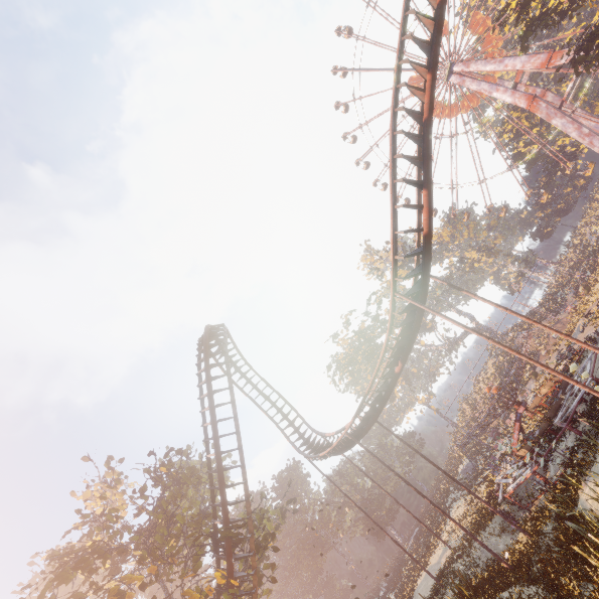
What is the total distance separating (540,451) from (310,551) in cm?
5916

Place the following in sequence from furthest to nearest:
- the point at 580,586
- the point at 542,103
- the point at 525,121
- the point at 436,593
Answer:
the point at 525,121 > the point at 542,103 > the point at 436,593 > the point at 580,586

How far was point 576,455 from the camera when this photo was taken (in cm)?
1670

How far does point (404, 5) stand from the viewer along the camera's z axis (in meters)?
12.3

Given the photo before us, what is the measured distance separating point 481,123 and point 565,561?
2022 inches

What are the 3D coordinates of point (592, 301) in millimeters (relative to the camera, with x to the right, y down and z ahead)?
(30163, 176, 33386)

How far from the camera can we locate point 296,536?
65.7m

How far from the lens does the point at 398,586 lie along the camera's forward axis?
115 ft

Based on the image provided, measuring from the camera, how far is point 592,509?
12143mm

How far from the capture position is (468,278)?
225 ft

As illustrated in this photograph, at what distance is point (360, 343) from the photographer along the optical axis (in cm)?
5176

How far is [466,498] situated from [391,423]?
147 ft

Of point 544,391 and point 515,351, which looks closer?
point 515,351

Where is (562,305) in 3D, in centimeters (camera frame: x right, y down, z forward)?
(3975, 87, 4903)

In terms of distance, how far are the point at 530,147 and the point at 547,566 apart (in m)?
59.6

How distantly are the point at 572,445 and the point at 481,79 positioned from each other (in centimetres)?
4915

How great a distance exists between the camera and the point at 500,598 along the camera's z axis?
12427 millimetres

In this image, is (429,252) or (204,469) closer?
(429,252)

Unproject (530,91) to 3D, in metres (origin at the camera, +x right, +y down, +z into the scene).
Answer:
(31.17, -28.20, 43.43)

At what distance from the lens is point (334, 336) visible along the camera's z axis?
173ft

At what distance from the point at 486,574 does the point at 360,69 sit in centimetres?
6446

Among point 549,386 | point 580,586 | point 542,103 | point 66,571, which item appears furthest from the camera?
point 542,103

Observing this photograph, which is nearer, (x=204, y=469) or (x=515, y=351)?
(x=515, y=351)
